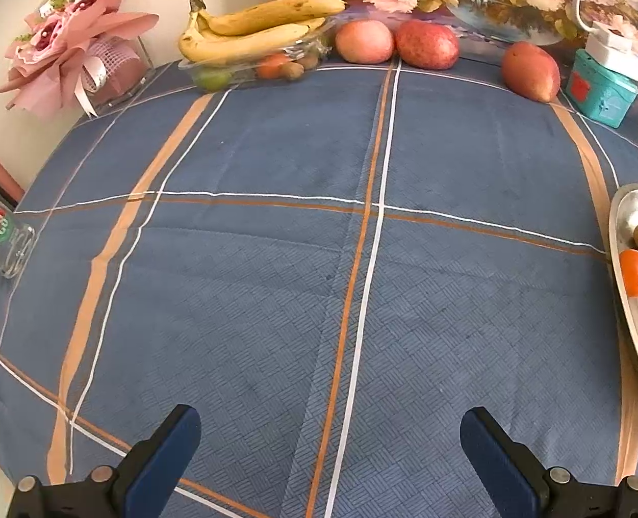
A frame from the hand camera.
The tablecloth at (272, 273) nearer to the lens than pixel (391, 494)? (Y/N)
N.
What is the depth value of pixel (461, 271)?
7.3 inches.
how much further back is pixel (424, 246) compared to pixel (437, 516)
3.3 inches.
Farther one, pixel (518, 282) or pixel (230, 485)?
Pixel (518, 282).
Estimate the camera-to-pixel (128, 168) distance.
12.1 inches.
